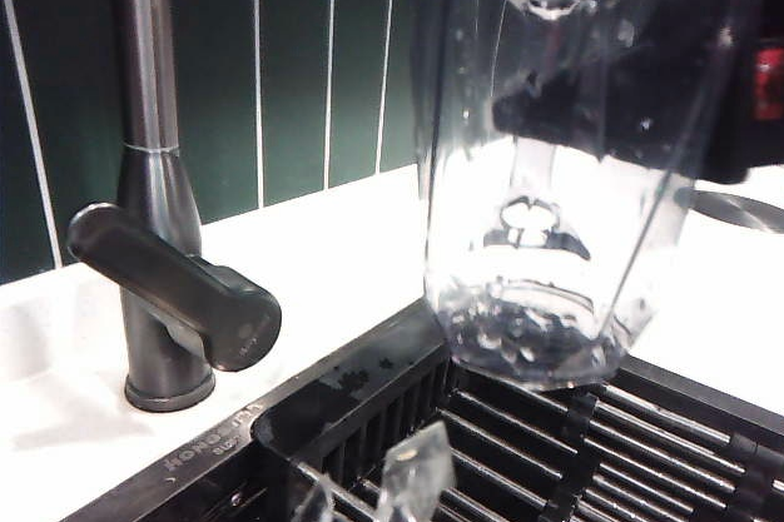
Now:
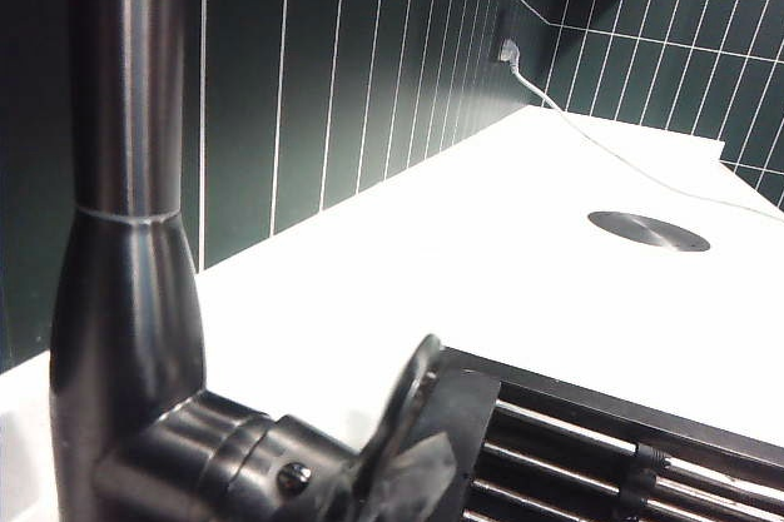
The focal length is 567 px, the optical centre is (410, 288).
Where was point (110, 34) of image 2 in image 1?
[134, 53]
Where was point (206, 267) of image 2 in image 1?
[265, 205]
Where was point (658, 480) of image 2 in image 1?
[598, 403]
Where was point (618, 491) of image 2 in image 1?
[566, 410]
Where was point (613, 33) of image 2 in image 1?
hidden
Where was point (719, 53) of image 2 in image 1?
out of view
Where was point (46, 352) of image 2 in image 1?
hidden
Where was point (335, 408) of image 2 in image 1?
[343, 314]
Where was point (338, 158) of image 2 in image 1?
[396, 130]
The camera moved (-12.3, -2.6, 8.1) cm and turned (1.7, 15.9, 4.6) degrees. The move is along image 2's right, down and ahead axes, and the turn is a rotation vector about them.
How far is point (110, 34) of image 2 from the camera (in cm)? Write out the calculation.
Match in image 1: (134, 53)
Lens distortion: small
Without the rotation = (134, 53) rotated by (-1.7, -15.9, -4.6) degrees = (-115, 60)
Parallax in x = -115 - 110 = -225 px
Pixels from centre = -115 - 410 = -525 px
Depth = (focal length × move right - pixels from centre × move ahead) / parallax = (567 × (-12.3) - (-525) × 8.1) / (-225) = (-6974.1 - (-4252.5)) / (-225) = -2721.6 / (-225) = 12.1 cm
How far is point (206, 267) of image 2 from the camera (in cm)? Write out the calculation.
Match in image 1: (265, 205)
Lens distortion: small
Without the rotation = (265, 205) rotated by (-1.7, -15.9, -4.6) degrees = (74, 233)
Parallax in x = 74 - 206 = -132 px
Pixels from centre = 74 - 410 = -336 px
Depth = (focal length × move right - pixels from centre × move ahead) / parallax = (567 × (-12.3) - (-336) × 8.1) / (-132) = (-6974.1 - (-2721.6)) / (-132) = -4252.5 / (-132) = 32.2 cm
